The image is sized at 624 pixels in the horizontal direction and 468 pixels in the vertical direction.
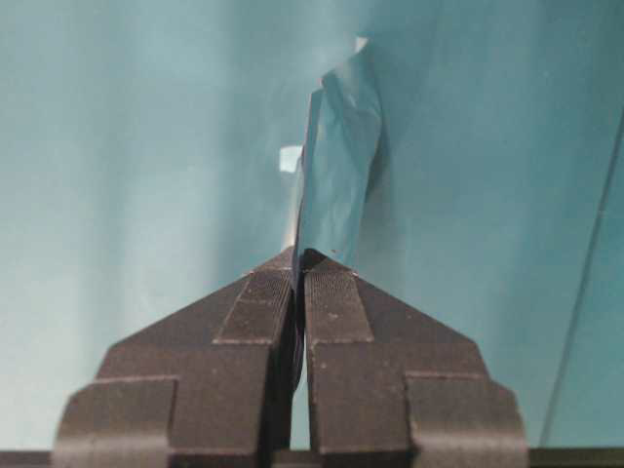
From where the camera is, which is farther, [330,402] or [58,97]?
[58,97]

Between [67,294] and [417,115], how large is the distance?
205mm

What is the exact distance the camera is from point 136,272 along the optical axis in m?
0.335

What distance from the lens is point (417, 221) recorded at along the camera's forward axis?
0.328 meters

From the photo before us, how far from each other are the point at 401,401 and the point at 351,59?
0.785 ft

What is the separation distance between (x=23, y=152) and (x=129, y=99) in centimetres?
5.9

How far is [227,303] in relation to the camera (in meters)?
0.110

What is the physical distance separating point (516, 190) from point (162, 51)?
0.186 m

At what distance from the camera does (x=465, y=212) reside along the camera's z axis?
327 mm

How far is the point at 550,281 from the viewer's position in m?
0.344

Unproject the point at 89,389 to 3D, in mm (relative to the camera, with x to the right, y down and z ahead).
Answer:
(-28, 19, 80)

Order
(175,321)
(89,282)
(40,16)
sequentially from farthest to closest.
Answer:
(89,282) → (40,16) → (175,321)

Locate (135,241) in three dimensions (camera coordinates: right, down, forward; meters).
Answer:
(-0.090, -0.001, 0.328)

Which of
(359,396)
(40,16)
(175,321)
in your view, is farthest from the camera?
(40,16)

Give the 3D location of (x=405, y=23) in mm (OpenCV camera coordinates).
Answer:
(44, -100, 288)

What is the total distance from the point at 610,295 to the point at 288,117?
20.2 centimetres

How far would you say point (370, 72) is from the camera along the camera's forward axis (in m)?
0.296

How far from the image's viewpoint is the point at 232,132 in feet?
1.009

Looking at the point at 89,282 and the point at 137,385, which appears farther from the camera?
the point at 89,282

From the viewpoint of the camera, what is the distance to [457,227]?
330 mm

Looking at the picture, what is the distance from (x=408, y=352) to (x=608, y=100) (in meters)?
0.268

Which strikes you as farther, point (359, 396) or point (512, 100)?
point (512, 100)

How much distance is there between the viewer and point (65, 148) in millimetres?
308
